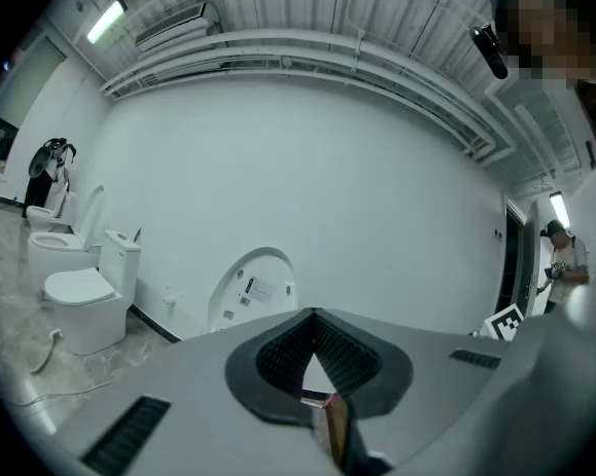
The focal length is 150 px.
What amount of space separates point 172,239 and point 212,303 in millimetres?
658

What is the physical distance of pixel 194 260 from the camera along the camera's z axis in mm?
981

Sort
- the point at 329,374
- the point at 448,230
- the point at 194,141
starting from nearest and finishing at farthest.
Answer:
the point at 329,374 < the point at 448,230 < the point at 194,141

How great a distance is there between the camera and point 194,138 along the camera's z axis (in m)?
1.112

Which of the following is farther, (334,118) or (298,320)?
(334,118)

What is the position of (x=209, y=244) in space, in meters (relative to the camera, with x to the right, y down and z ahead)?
(-0.601, 0.043, 0.988)

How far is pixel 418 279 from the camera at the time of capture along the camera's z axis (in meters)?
0.892

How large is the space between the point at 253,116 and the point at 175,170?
80.2 cm

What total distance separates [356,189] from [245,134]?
3.205 feet

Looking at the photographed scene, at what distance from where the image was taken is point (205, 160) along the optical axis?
107.0 cm

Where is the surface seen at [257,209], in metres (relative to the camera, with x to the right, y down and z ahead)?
(-0.265, -0.189, 1.000)

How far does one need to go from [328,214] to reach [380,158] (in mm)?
623

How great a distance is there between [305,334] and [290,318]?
1.5cm

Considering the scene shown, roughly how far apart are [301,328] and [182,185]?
4.612 ft

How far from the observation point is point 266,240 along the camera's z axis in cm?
97.1

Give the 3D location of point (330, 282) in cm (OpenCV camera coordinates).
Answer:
(19.9, 27.3, 91.7)

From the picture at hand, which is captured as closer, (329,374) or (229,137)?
(329,374)

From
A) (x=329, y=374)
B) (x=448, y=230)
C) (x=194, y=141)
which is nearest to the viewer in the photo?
(x=329, y=374)

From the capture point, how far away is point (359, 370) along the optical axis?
6.0 cm

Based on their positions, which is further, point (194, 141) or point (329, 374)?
point (194, 141)

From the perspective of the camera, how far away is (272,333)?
7.5 centimetres

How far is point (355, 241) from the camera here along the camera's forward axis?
944mm

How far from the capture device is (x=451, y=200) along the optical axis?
948mm
